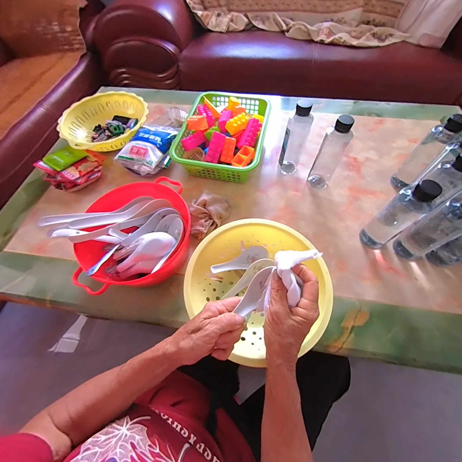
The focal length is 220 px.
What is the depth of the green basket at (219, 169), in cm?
59.7
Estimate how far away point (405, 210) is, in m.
0.376
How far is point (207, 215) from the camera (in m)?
0.477
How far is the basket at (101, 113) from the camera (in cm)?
65.2
